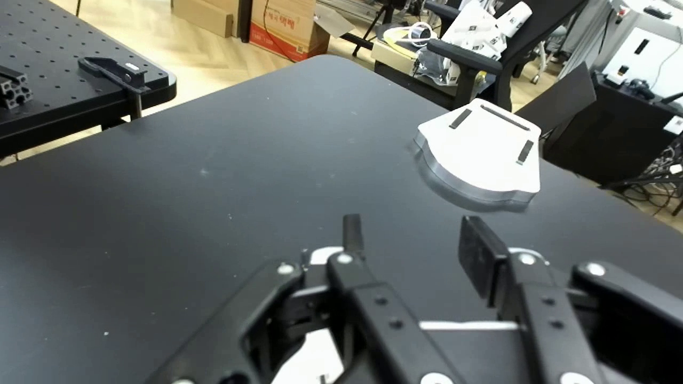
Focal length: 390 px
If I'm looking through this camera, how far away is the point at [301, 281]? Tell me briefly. Approximately 12.0 cm.
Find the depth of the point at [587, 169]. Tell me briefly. Maybe 225.8 cm.
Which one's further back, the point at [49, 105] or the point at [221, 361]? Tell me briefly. Farther: the point at [49, 105]
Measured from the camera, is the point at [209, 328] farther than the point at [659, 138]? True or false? False
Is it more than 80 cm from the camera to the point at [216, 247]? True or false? False
